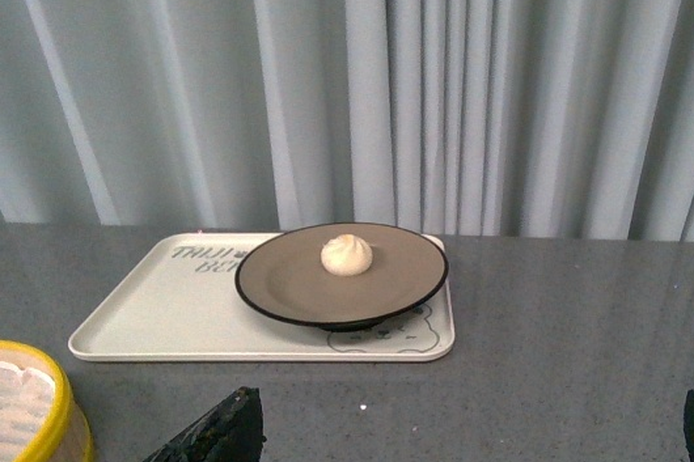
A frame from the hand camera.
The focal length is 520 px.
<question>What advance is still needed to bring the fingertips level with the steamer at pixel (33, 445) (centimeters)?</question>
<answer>15.3cm.</answer>
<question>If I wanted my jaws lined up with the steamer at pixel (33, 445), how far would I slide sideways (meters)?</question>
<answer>0.249m left.</answer>
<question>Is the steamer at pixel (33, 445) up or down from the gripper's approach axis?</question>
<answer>Down.</answer>
